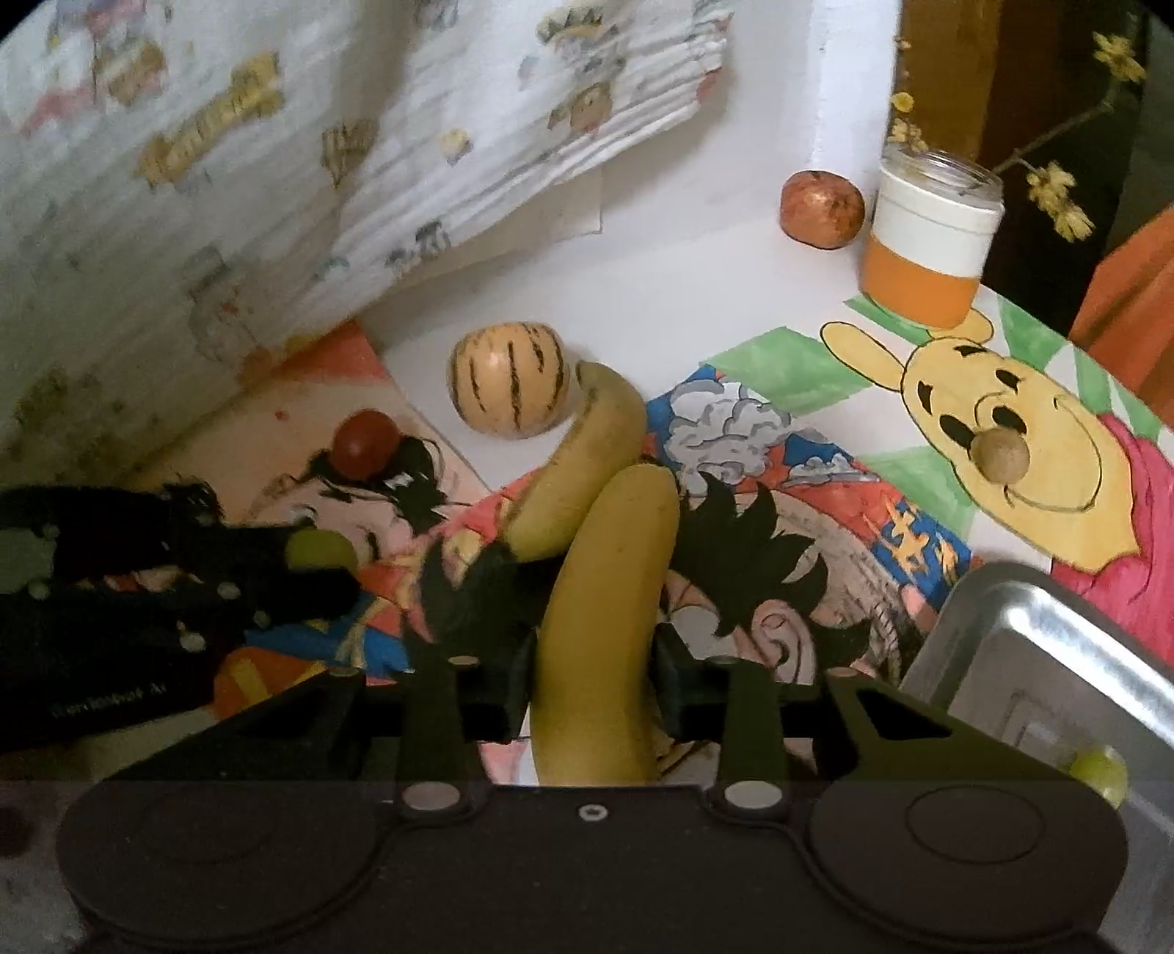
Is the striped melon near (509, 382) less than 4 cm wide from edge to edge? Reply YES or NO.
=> NO
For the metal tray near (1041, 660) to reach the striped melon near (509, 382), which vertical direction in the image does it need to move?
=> up
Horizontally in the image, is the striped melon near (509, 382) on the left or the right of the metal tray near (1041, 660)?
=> left
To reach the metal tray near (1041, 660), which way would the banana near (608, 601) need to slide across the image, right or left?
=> right
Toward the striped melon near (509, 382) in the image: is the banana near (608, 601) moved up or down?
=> up
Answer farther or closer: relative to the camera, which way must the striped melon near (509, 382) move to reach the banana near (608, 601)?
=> closer
